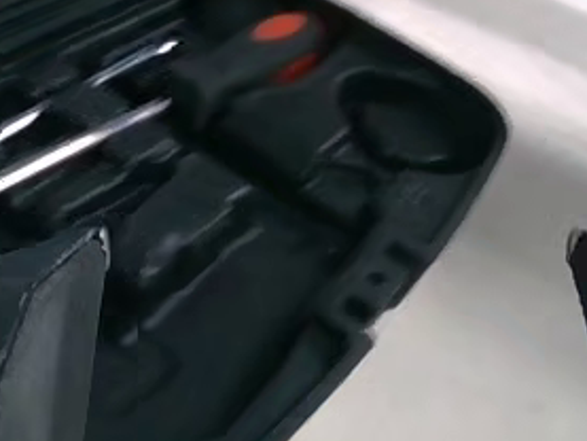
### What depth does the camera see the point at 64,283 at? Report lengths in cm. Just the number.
8.5

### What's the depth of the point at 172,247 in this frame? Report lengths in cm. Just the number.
21.4

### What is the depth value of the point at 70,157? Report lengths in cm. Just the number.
22.5

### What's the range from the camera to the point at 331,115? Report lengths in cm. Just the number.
27.0

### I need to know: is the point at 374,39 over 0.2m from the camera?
yes

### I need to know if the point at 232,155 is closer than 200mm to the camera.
no

